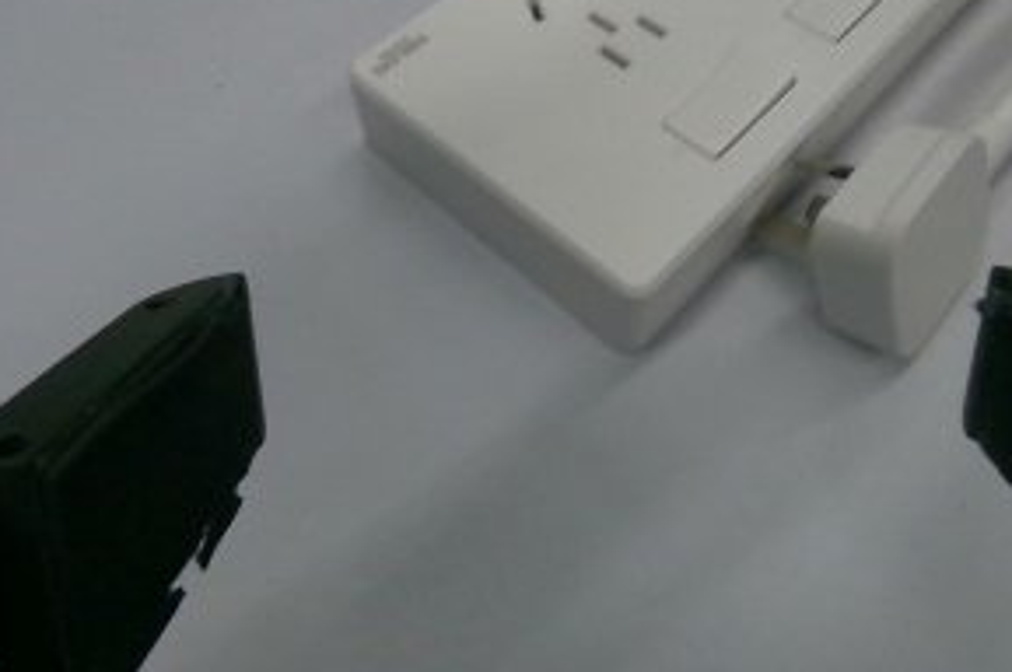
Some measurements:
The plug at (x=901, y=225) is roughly 4.2 centimetres across.
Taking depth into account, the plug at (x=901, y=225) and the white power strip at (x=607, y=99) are 6.3 centimetres apart.
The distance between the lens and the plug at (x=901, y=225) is 13.0 centimetres.
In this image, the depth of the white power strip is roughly 16.1 centimetres.
